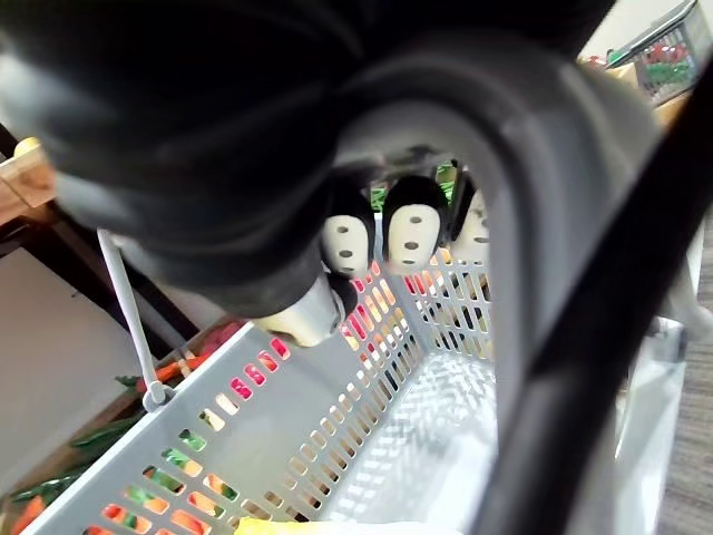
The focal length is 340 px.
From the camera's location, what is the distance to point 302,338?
0.352 ft

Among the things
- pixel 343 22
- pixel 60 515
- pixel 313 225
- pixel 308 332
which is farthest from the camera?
pixel 60 515

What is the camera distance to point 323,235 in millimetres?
90

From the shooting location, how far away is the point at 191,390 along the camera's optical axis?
0.816ft

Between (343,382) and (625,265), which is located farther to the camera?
(343,382)

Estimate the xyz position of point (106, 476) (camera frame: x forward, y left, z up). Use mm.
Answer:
(210, 152, -124)

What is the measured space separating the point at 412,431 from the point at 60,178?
32.8 cm

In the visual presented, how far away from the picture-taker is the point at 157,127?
0.048 m

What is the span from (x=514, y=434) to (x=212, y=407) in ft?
0.831

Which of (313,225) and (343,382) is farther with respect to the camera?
(343,382)

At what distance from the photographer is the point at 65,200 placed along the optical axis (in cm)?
6.1

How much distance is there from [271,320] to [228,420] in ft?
0.682

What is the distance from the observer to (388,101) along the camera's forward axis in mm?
59

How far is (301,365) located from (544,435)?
245mm

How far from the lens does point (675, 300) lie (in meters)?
0.204

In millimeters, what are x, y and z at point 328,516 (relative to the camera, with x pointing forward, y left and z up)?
(283, 17, -199)

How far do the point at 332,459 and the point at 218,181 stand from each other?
0.304m

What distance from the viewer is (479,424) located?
0.293 metres

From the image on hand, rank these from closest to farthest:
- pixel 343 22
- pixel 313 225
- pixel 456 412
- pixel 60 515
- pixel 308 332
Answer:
pixel 343 22 → pixel 313 225 → pixel 308 332 → pixel 60 515 → pixel 456 412

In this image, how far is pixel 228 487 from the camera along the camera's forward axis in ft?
0.881

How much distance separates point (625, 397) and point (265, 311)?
189mm

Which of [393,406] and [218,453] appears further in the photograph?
[393,406]

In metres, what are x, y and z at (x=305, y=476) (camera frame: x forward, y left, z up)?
(0.281, 0.035, -0.164)
